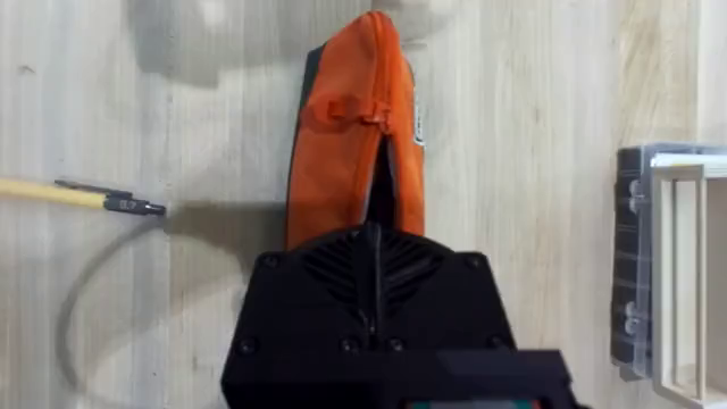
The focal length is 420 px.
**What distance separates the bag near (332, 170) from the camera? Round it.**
0.23 meters

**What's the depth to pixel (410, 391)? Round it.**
0.11 meters

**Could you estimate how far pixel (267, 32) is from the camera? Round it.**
0.30 meters

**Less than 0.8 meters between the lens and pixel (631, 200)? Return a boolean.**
true

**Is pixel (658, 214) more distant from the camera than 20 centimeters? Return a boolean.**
true

